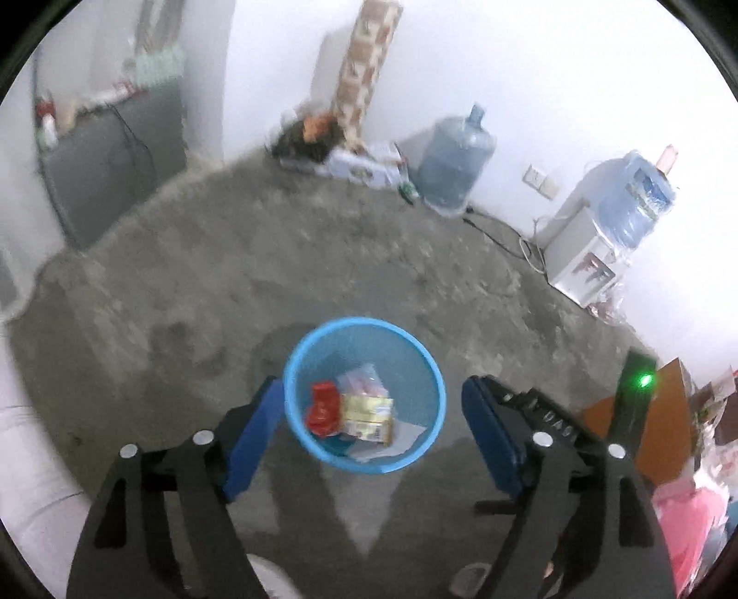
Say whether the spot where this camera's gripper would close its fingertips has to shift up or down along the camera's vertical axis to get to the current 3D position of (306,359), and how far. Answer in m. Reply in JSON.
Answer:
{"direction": "down", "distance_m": 0.041}

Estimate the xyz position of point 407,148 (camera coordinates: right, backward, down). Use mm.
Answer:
(179, -1163, -754)

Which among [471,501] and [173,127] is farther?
[173,127]

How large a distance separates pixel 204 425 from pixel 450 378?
59.5 cm

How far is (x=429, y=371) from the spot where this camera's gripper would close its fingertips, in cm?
33.6

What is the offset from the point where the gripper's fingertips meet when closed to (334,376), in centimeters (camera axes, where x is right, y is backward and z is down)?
(-6.5, -38.5, 8.8)

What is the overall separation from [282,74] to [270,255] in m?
0.889

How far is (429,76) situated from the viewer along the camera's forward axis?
86.9 cm

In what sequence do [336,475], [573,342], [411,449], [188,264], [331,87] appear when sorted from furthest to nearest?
[331,87] > [573,342] > [188,264] > [336,475] > [411,449]

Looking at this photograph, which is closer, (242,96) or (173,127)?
(173,127)

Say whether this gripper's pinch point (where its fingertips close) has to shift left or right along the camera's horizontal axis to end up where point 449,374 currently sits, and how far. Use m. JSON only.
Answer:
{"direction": "right", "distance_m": 0.207}

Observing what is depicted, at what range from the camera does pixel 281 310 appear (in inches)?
26.60

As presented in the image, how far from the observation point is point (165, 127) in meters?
0.652

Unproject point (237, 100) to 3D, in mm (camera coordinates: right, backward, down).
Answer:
(-511, -787, -812)

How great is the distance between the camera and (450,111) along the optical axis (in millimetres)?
961

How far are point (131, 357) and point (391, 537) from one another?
70.1 cm

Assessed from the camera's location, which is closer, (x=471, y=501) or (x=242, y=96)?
(x=471, y=501)

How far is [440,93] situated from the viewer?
912 millimetres

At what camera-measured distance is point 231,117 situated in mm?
827

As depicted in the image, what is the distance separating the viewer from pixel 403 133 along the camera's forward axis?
1.116m

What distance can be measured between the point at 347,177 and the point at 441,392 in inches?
37.44

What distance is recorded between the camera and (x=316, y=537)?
41.2 centimetres

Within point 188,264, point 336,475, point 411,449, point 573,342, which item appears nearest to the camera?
point 411,449

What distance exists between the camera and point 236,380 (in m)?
0.551

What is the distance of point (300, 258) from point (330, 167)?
1.606 ft

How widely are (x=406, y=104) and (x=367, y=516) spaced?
143.4 centimetres

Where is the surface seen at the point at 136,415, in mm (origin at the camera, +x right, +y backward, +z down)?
(-501, -427, 226)
